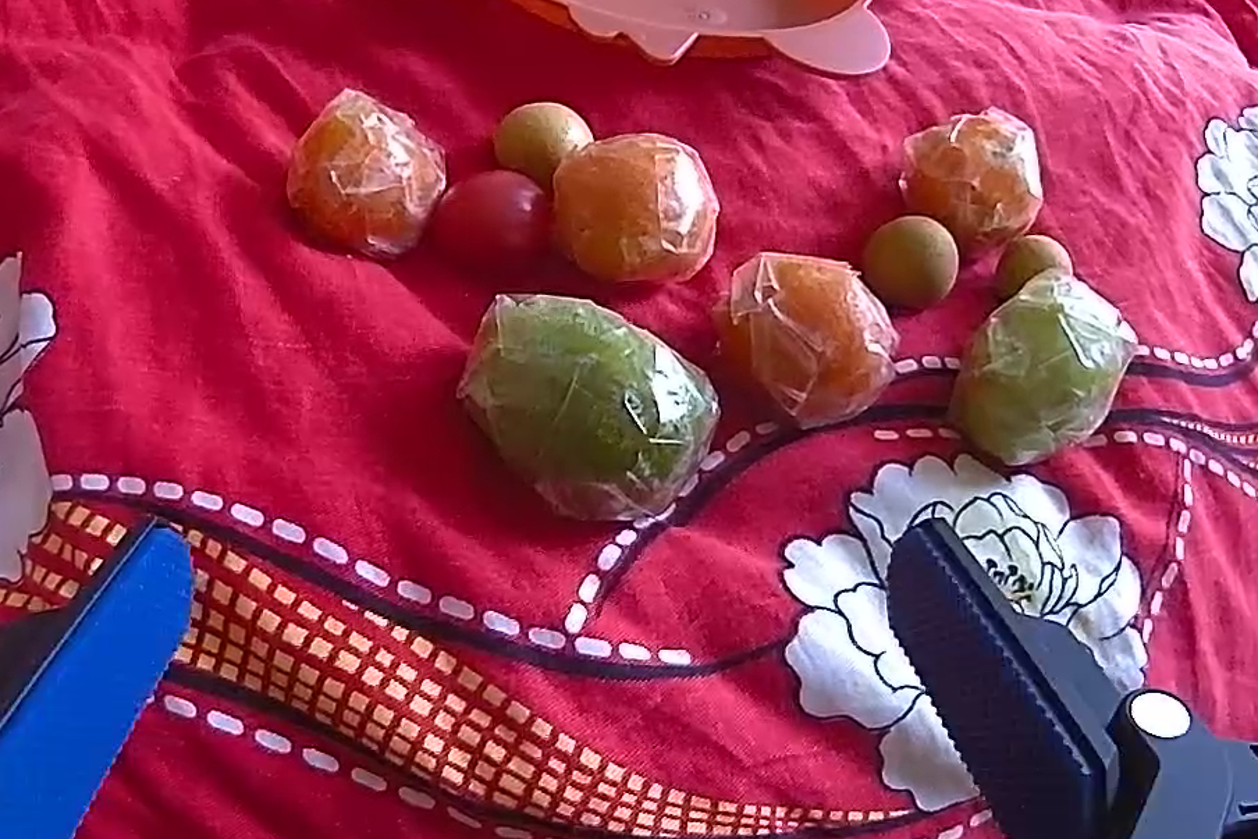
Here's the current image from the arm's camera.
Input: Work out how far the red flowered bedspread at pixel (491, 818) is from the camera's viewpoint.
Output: Approximately 14 centimetres
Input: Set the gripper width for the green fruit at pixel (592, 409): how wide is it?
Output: Approximately 5 centimetres
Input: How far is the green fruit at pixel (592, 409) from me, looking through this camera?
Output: Approximately 16 centimetres
